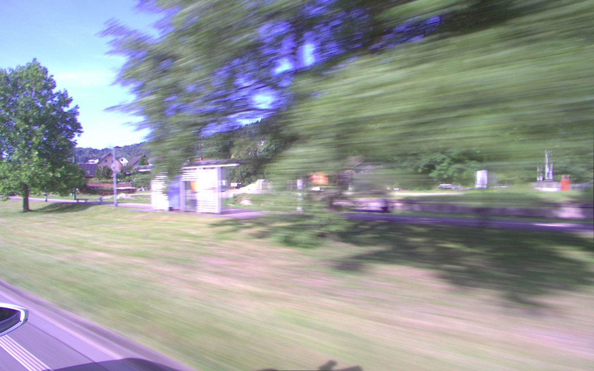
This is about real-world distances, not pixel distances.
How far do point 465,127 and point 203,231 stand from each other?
429 inches

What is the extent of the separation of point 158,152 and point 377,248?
6.12 m

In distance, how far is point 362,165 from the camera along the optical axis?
10.9ft

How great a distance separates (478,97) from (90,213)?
25.6 m

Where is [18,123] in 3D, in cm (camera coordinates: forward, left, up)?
(2281, 2092, 489)

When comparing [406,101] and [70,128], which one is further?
[70,128]

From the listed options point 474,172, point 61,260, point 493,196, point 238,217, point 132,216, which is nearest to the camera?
point 493,196

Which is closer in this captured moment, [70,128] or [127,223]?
[127,223]

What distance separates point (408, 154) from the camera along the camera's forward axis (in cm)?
265

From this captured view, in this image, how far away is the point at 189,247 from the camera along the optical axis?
8645 millimetres

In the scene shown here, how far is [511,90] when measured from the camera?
210 cm

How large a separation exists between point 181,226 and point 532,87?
1309cm

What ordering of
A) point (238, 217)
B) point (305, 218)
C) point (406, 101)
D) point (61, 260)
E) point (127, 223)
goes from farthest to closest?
point (127, 223) > point (238, 217) > point (305, 218) > point (61, 260) > point (406, 101)

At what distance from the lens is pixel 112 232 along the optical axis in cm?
1219

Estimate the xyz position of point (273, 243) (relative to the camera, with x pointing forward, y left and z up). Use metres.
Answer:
(8.88, 0.68, -1.47)

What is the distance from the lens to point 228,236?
1038 centimetres

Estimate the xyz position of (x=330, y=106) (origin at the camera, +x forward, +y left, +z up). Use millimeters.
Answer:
(3499, -387, 934)

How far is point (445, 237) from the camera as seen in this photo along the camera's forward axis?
9.68 meters

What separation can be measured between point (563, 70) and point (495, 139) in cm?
62

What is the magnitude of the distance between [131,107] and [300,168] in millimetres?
4478

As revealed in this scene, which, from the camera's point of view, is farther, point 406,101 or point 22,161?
point 22,161

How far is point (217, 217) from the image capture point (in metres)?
14.8

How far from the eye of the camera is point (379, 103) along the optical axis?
2997 mm
